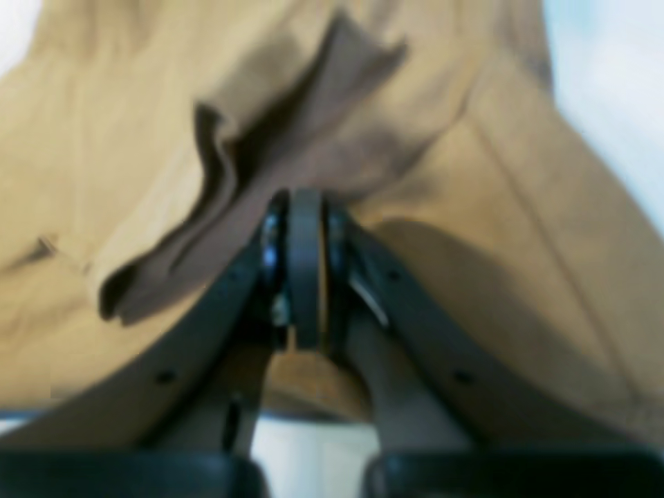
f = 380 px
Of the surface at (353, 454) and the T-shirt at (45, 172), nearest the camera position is the surface at (353, 454).
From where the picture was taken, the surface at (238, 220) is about 0.150 m away.
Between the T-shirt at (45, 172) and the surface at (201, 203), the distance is 0.168 m.
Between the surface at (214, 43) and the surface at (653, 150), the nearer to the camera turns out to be the surface at (653, 150).
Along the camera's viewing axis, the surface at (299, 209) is 0.098 m out.
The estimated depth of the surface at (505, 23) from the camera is 0.128 m.
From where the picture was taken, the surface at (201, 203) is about 0.151 m away.
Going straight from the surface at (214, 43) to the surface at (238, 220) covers 0.098 m.
